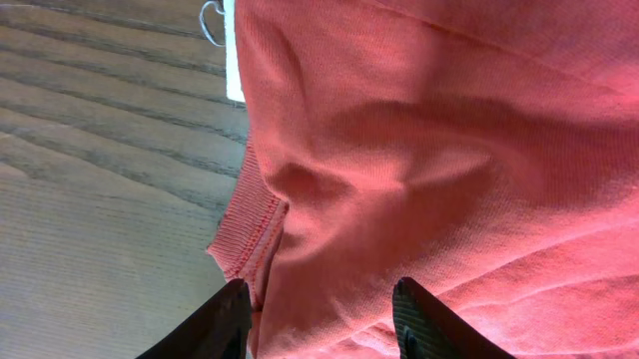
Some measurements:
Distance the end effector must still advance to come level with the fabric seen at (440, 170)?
0.021 m.
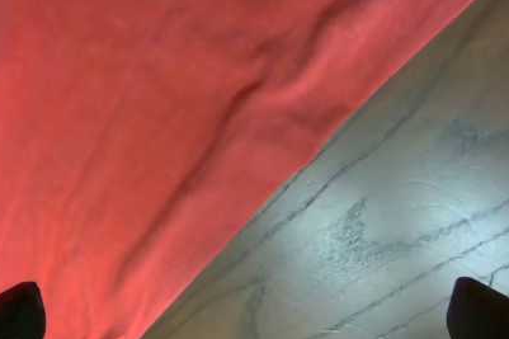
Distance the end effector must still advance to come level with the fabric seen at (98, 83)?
0.128 m.
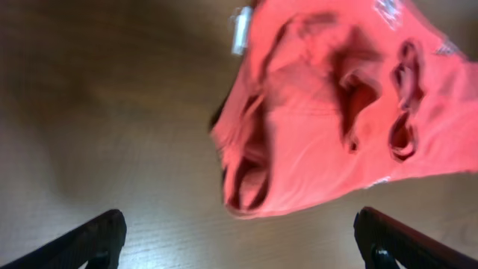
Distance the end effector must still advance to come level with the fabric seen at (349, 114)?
0.135 m.
